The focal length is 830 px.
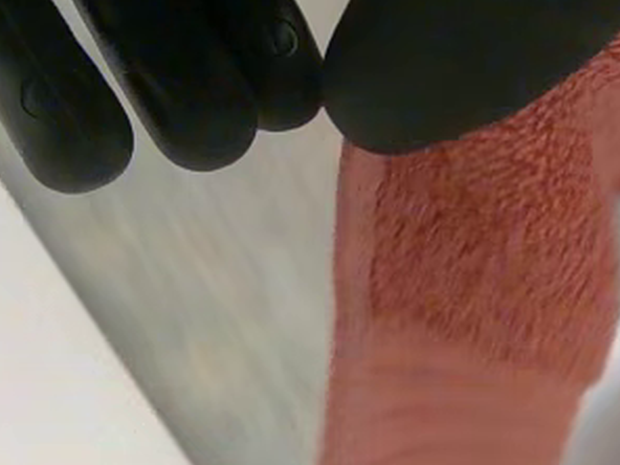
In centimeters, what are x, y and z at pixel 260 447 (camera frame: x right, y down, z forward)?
(-4.0, 17.3, 67.7)

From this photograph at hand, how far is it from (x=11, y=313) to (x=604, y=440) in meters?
0.384

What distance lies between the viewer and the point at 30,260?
61.4 centimetres

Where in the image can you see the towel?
(480, 279)

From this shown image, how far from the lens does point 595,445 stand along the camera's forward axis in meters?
0.491

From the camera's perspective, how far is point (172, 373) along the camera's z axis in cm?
67.1

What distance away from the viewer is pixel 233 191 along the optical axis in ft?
2.103

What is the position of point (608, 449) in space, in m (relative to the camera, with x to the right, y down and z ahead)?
(0.170, 0.123, 0.479)

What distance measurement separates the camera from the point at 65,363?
58.1 centimetres

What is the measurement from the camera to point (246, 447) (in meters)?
0.678

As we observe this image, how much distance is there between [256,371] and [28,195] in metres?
0.231

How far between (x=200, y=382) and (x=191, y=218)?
0.134 m

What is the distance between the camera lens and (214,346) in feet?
2.180

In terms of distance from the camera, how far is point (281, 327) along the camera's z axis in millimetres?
658

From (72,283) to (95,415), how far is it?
129 millimetres
